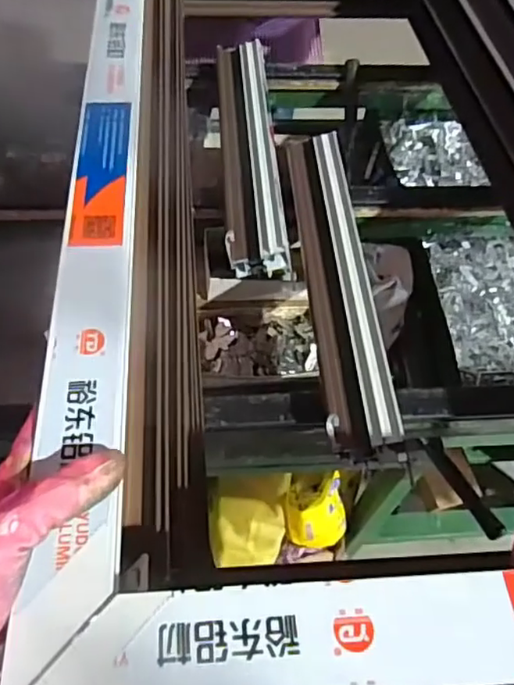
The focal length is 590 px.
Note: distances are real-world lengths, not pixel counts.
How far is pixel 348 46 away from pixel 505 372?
35.84 inches

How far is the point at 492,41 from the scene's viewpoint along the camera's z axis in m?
0.881

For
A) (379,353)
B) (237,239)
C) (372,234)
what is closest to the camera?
(379,353)

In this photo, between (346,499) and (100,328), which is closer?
(100,328)

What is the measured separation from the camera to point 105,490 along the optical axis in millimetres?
276

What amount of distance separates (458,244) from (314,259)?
41.1 cm

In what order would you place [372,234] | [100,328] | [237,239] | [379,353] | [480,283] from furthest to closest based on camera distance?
[480,283] → [372,234] → [237,239] → [379,353] → [100,328]

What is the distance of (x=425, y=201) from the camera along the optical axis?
102.6cm

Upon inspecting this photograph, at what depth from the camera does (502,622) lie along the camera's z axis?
0.275 metres

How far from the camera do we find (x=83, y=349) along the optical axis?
330mm

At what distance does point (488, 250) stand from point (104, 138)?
2.613ft

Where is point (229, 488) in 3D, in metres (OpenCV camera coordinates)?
(-0.049, 0.252, 1.040)

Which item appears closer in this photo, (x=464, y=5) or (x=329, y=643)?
(x=329, y=643)

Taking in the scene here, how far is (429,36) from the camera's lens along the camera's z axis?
3.490 feet

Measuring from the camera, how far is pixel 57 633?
0.842ft

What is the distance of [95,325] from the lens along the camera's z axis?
33.8 centimetres

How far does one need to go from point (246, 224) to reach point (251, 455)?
30.3 centimetres

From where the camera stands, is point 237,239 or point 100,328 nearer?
point 100,328

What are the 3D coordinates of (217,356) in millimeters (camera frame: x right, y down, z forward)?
(-57, 19, 846)

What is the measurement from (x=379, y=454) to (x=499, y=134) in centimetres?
53.6

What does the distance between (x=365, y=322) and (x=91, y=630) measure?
48.8cm

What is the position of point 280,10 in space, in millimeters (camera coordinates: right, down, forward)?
(49, -694, 1177)

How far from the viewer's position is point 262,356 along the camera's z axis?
84.3cm
